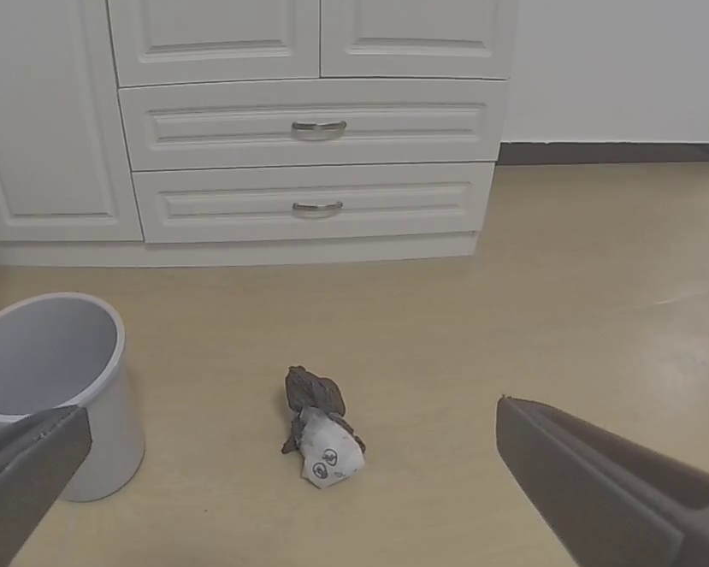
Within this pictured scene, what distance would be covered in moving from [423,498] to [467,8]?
0.834 meters

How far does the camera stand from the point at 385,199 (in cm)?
97.3

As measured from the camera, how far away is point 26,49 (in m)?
0.628

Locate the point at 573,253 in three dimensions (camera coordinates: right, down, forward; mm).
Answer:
(591, -63, 1161)

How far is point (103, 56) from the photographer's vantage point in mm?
673

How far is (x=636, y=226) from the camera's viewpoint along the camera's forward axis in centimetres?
129.4

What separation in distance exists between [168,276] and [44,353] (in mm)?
428

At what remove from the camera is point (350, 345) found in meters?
0.872

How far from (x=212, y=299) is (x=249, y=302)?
82 mm

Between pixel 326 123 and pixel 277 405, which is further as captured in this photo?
pixel 326 123

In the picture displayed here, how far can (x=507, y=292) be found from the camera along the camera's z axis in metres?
1.023

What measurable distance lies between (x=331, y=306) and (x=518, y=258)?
20.30 inches

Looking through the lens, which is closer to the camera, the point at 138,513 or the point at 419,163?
the point at 138,513

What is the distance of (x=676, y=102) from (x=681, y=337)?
122.0 cm

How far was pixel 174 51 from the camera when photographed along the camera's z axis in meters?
0.698

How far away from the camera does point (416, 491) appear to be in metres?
0.646

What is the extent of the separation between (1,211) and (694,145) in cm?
256.6

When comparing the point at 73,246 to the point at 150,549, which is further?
the point at 73,246

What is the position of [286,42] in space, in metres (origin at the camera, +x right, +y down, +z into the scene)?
(-0.116, -0.438, 0.727)

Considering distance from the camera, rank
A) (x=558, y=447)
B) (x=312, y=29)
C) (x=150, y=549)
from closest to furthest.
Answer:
(x=558, y=447) < (x=150, y=549) < (x=312, y=29)

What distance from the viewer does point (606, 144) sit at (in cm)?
162.3

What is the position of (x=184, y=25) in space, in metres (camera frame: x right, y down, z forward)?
(-0.301, -0.460, 0.670)

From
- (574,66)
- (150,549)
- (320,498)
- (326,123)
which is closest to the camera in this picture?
(150,549)
